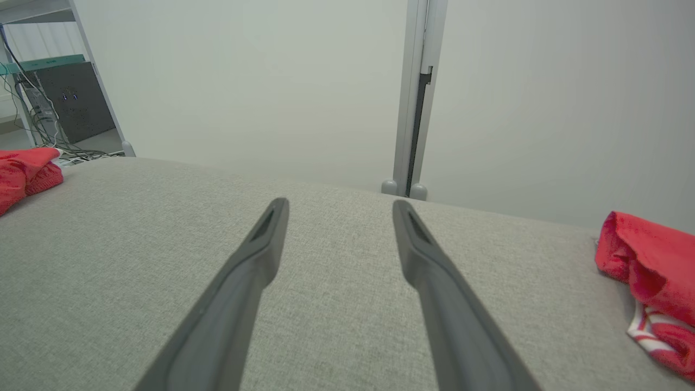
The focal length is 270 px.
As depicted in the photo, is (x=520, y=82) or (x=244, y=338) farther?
(x=520, y=82)

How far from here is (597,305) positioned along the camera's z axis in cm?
20.3

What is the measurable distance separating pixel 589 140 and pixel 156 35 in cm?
103.4

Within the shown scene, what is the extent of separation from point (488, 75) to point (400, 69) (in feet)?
0.534

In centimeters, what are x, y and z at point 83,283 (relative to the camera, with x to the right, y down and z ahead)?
(-22.8, 7.9, 22.1)

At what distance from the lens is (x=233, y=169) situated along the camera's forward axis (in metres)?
0.829

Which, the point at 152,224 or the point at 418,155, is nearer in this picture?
the point at 152,224

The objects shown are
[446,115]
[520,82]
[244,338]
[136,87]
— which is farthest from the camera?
[136,87]

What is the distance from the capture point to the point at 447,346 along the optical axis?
0.061 meters

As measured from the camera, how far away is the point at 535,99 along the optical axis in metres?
0.473

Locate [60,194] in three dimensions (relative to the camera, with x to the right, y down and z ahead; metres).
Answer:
(-0.419, 0.003, 0.373)

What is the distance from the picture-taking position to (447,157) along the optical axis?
58.5cm

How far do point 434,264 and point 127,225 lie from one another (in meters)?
0.347

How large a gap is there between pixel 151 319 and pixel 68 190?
0.345 metres

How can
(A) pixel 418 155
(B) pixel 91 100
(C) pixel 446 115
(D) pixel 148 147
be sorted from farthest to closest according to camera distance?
(B) pixel 91 100, (D) pixel 148 147, (A) pixel 418 155, (C) pixel 446 115

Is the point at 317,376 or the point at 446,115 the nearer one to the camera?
the point at 317,376

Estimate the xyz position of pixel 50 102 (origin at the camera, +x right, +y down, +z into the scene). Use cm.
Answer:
(-196.2, -59.9, 166.3)

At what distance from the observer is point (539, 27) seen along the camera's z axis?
0.424m

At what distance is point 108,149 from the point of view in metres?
1.603

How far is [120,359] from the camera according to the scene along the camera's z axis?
167 millimetres

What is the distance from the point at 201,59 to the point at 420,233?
0.796 m

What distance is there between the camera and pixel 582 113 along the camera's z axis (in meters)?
0.456

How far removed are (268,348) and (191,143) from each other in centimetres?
84.3
